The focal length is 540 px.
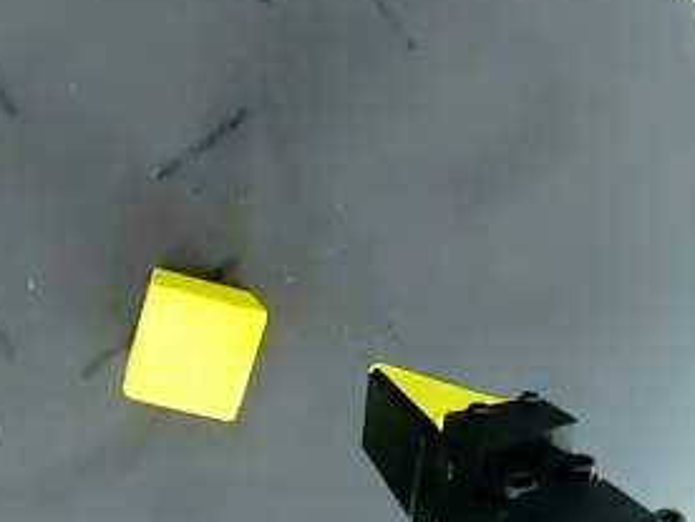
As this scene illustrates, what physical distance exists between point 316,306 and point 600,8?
174mm

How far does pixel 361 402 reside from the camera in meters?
0.177

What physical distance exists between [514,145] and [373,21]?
67mm

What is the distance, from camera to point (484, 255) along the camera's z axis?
0.186m

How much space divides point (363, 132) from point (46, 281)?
109 mm

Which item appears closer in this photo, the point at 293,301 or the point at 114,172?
the point at 114,172

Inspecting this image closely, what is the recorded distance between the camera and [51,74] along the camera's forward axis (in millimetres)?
134

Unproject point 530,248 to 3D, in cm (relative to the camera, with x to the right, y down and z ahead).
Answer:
(6.9, -0.3, 19.2)

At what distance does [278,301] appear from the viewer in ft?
0.537

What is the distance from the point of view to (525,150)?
0.187 m

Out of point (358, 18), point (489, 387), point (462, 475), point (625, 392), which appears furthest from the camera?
point (625, 392)

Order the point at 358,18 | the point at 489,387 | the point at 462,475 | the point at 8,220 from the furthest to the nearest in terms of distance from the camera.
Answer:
the point at 489,387, the point at 358,18, the point at 8,220, the point at 462,475

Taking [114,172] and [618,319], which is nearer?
[114,172]

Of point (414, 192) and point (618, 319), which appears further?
point (618, 319)

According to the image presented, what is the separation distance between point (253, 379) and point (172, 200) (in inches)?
2.43

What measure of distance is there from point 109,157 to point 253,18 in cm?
6.2

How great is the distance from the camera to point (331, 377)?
17.2 centimetres

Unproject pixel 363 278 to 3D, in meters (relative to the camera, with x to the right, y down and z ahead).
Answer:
(0.005, 0.006, 0.172)

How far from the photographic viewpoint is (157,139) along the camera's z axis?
0.146 metres

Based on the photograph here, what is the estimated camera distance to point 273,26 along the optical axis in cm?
15.4

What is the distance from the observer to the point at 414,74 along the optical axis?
17.0 cm

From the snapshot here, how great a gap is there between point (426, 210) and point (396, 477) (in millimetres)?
96

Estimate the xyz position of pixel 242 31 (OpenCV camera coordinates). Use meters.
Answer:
(-0.030, -0.070, 0.151)
